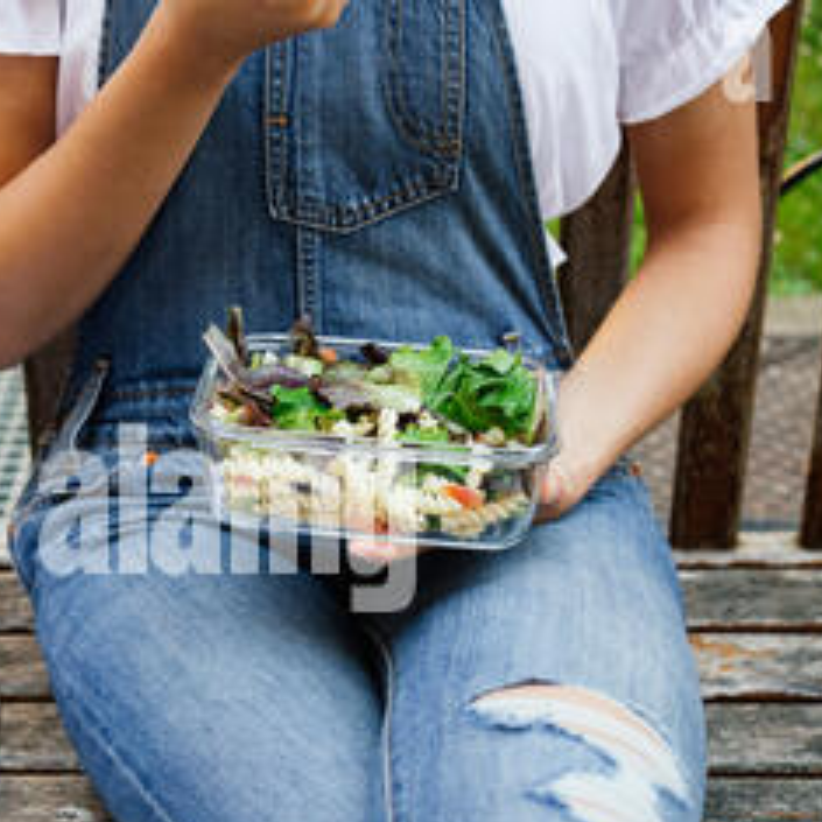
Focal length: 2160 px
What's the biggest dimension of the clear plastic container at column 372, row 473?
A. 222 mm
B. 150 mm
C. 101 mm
B
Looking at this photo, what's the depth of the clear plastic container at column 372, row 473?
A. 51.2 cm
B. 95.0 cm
B
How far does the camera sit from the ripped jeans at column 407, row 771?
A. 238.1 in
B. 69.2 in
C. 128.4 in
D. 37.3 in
D
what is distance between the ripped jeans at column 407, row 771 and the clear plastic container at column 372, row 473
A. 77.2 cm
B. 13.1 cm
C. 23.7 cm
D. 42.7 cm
B
